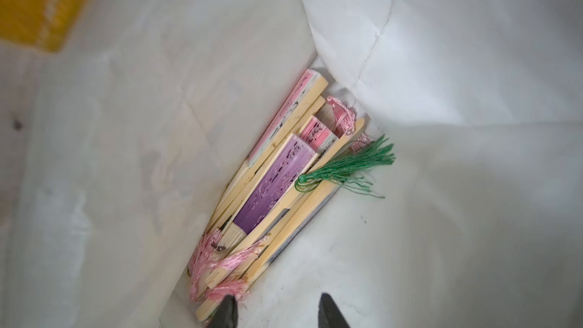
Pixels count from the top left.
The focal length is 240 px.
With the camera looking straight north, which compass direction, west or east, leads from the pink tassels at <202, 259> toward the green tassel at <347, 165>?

East.

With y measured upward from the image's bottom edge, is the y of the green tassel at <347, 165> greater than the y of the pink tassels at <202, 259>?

Yes.

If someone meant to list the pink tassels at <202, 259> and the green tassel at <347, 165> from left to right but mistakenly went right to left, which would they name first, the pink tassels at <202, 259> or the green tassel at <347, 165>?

The green tassel.

